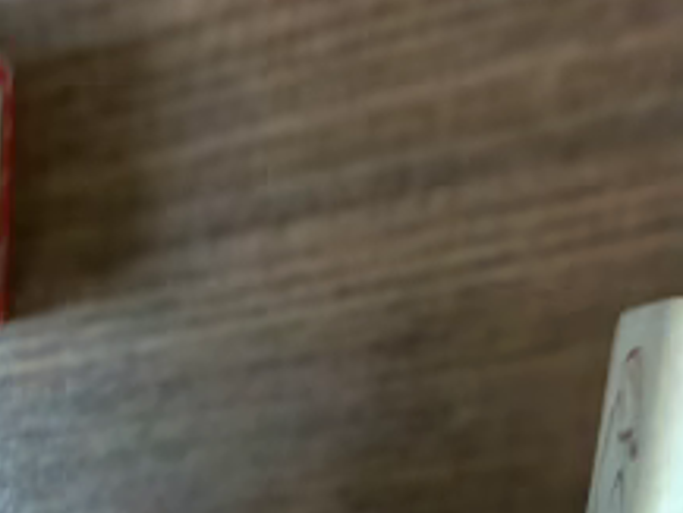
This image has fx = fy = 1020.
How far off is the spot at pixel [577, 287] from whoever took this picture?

Depth: 10.5 cm.

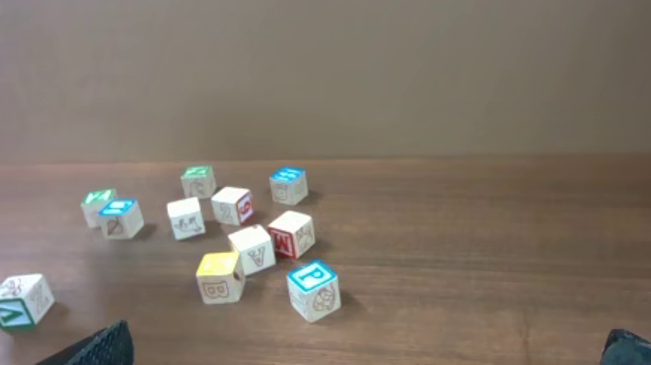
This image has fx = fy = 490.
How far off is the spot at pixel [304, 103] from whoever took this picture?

Depth: 62.4 cm.

